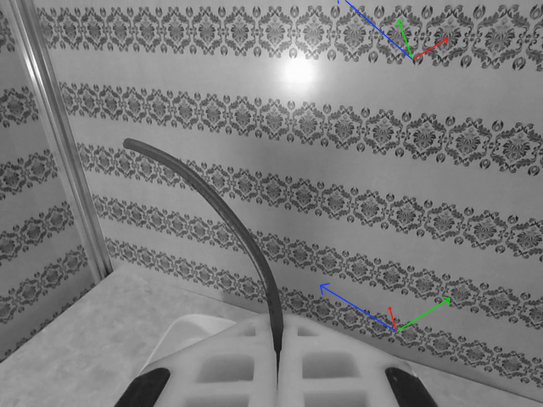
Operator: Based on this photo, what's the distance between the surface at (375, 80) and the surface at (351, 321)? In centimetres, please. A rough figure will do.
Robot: 49
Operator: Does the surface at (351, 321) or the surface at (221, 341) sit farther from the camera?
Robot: surface at (351, 321)
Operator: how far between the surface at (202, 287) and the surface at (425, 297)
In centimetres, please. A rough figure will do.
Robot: 52
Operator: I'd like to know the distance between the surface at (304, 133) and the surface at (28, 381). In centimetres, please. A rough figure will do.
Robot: 72
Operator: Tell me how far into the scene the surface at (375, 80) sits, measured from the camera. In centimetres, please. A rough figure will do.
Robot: 49
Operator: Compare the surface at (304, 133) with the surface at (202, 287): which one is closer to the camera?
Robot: surface at (304, 133)
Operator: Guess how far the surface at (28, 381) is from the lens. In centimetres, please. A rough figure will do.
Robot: 66
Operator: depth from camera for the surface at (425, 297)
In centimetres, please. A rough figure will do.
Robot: 62
